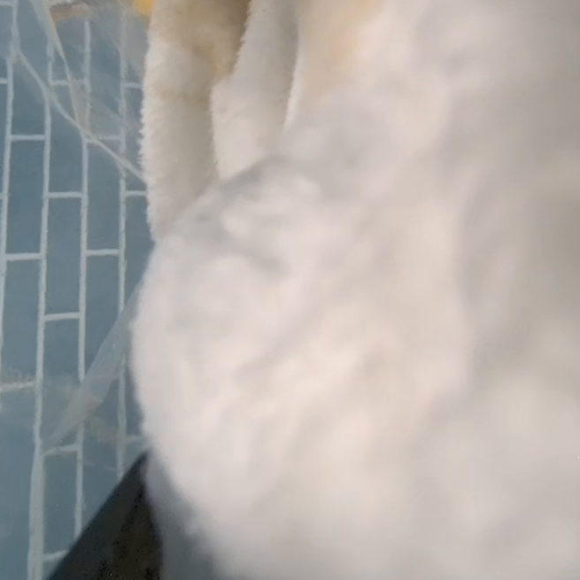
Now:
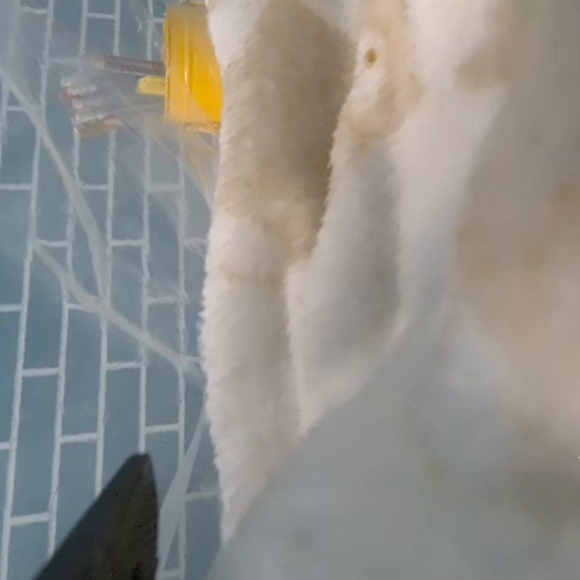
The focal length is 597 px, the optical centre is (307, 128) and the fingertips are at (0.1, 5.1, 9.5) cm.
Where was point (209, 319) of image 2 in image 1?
[146, 134]
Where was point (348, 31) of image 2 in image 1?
out of view
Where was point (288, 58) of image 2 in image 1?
out of view
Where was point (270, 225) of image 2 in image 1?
[198, 49]
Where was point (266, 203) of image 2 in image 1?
[195, 28]
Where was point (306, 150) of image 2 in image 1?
out of view
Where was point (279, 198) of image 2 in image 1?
[206, 24]
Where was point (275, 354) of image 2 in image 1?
[202, 163]
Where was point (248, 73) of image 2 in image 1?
out of view
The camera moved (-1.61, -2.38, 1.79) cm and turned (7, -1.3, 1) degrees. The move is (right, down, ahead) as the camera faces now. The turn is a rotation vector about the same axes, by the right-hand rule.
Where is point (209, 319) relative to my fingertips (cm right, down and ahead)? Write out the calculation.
In image 1: (146, 134)
Lens distortion: small, but non-square pixels can throw off triangulation
Depth ≈ 14.9 cm
Right of the camera ≈ -2.5 cm
Down from the camera ≈ 4.4 cm
From the fingertips = (right, down, depth) - fingertips = (-2.5, 4.4, 14.9) - (0.1, 5.1, 9.5) = (-2.6, -0.7, 5.4) cm
If I closed now, would that point be between the fingertips? no
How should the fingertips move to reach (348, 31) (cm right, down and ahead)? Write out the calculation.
In image 1: out of view, so can't triangulate
Depth ≈ 15.8 cm
Right of the camera ≈ 1.1 cm
Down from the camera ≈ -2.4 cm
From the fingertips = (right, down, depth) - fingertips = (1.1, -2.4, 15.8) - (0.1, 5.1, 9.5) = (1.0, -7.5, 6.3) cm
If I closed now, would that point be between the fingertips? no
